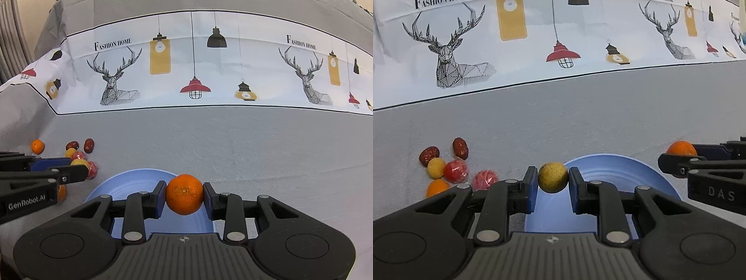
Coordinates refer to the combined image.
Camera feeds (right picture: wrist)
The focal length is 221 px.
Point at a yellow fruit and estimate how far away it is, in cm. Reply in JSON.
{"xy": [436, 168], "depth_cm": 25.1}
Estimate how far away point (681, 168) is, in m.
0.15
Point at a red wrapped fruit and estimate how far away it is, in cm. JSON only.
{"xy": [456, 171], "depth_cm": 24.6}
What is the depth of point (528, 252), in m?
0.05
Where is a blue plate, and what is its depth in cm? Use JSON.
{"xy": [620, 166], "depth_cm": 28.2}
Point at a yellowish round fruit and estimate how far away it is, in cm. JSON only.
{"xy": [553, 177], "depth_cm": 13.7}
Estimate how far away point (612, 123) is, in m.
0.36
